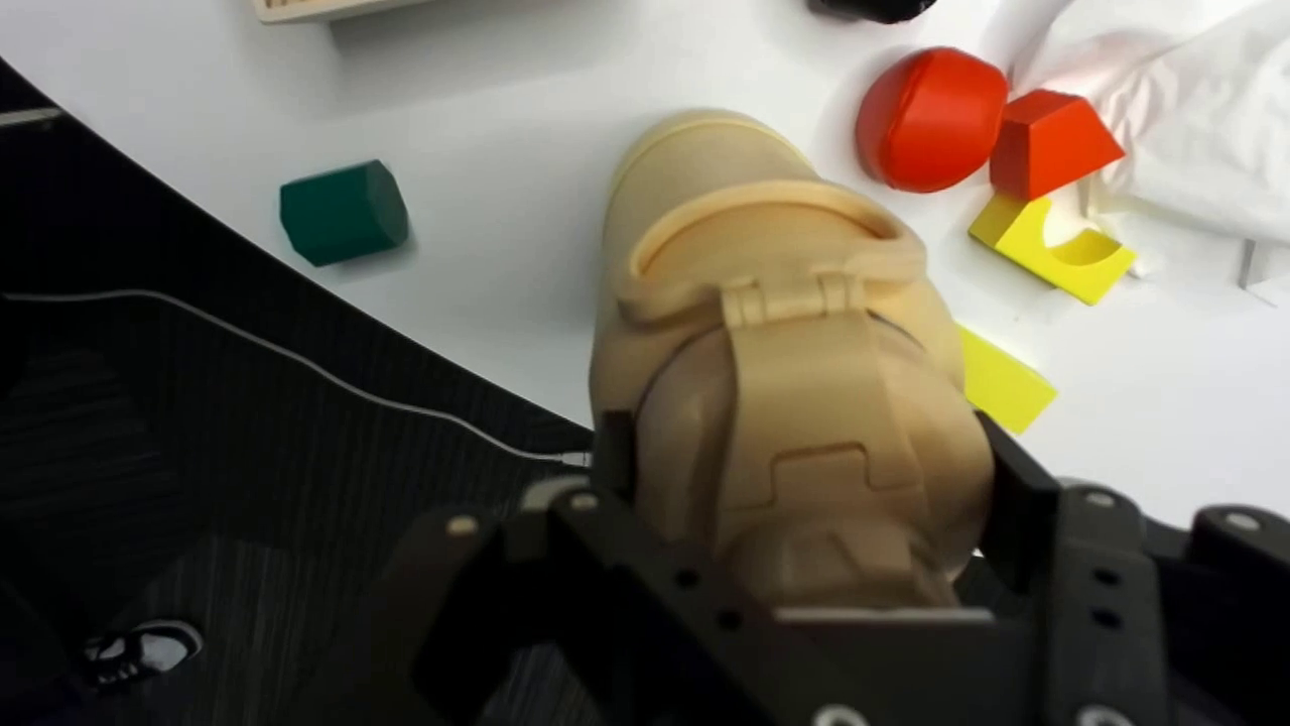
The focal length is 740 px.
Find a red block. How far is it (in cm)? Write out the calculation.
Location: (1059, 144)
Edge pixels: (1023, 96), (1066, 184)
Apparent size = √((1066 - 1023)² + (184 - 96)²) = 98 px
Physical size ≈ 4.2 cm
Depth = focal length · physical size / apparent size = 740 · 4.2 / 98 = 31.7 cm
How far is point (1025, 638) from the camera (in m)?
0.092
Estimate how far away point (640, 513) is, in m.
0.139
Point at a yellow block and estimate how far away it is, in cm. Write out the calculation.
Location: (1085, 263)
Edge pixels: (989, 204), (1115, 281)
Apparent size = √((1115 - 989)² + (281 - 204)²) = 148 px
Physical size ≈ 6.6 cm
Depth = focal length · physical size / apparent size = 740 · 6.6 / 148 = 33.0 cm
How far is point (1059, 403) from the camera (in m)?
0.401
